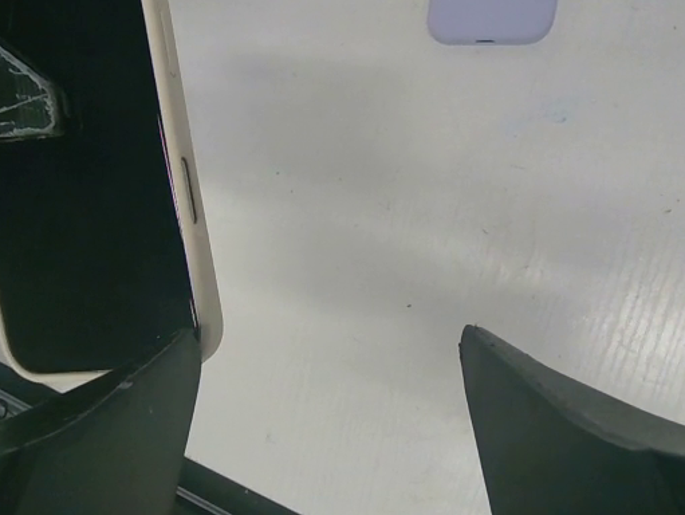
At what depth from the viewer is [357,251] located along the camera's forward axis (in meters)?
0.355

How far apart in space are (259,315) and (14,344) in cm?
22.8

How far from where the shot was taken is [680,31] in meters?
0.290

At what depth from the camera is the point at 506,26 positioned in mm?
319

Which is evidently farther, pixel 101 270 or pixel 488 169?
pixel 488 169

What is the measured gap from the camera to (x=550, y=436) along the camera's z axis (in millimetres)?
87

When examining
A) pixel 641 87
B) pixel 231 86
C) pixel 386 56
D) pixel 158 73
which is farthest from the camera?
pixel 231 86

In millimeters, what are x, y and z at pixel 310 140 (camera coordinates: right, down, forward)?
(-23, -82, 372)

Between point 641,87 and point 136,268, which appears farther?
point 641,87

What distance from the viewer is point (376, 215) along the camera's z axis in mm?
351

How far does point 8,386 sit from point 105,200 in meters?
0.439

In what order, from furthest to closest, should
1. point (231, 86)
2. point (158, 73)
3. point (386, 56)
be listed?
point (231, 86) → point (386, 56) → point (158, 73)

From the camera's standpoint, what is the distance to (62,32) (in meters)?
0.147

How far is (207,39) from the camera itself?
16.13 inches

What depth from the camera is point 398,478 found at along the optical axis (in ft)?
1.106

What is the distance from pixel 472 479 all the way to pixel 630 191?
0.637ft

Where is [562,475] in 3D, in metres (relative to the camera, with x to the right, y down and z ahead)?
(0.035, 0.035, 0.082)

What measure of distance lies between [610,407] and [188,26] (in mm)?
424

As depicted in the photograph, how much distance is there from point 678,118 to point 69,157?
300 millimetres

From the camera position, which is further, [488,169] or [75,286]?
[488,169]

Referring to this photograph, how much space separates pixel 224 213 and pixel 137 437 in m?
0.309

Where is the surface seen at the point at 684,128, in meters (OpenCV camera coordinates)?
(0.186, -0.070, 0.287)

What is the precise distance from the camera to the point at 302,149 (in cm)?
37.4
